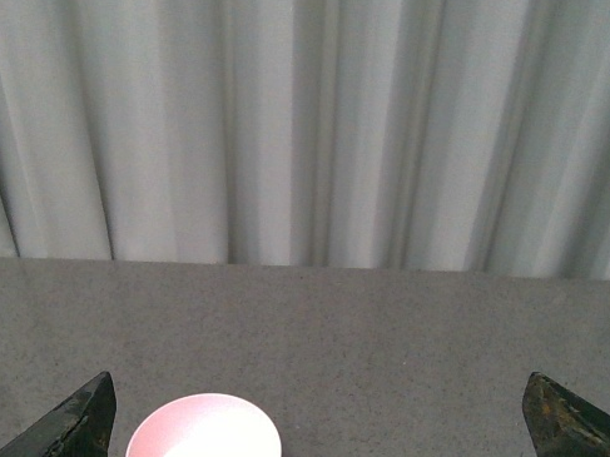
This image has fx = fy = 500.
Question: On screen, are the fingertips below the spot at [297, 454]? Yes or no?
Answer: no

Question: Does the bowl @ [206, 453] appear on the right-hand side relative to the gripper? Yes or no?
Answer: no

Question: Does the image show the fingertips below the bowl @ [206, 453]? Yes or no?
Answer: no

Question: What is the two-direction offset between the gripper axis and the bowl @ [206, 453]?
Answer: left 6.4 centimeters / down 28.8 centimeters

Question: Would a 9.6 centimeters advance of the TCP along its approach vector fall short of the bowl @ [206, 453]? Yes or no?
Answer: yes

